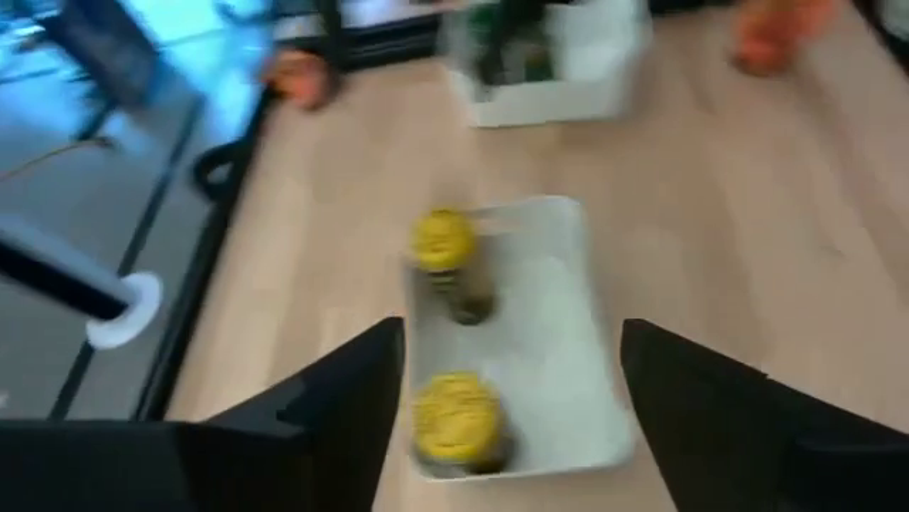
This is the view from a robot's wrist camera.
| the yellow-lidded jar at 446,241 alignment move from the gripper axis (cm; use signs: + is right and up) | -1.9, -4.0 |
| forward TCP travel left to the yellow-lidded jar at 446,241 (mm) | 206 |
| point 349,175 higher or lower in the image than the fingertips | higher |
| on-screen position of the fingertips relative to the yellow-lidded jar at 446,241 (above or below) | below |
